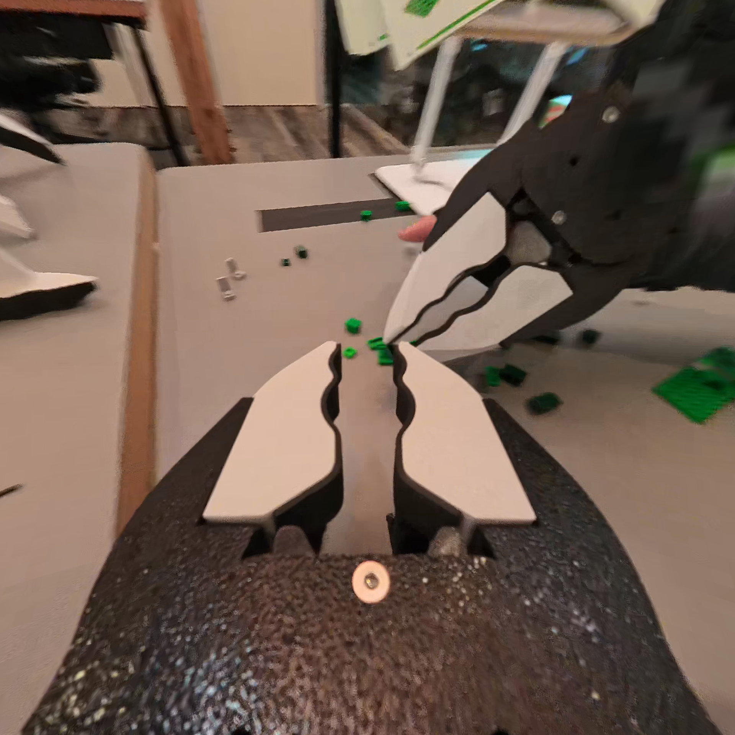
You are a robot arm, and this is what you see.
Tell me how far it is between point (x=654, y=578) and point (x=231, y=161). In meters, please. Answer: ~2.593 m
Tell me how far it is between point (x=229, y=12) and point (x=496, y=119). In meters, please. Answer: ~2.397 m
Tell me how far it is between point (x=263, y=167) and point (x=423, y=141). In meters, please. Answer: ~0.219 m
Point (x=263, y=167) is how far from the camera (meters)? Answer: ~0.428 m
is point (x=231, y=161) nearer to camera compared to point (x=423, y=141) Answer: No
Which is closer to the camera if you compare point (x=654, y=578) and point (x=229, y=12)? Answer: Point (x=654, y=578)
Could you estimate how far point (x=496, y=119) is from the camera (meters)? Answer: ~2.860 m
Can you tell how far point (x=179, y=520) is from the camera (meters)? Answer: ~0.062 m
